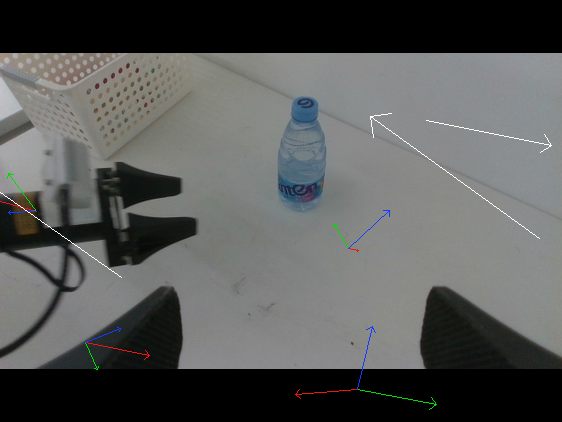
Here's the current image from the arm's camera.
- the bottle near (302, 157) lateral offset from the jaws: 2.0 cm right
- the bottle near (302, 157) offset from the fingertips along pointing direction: 38.4 cm
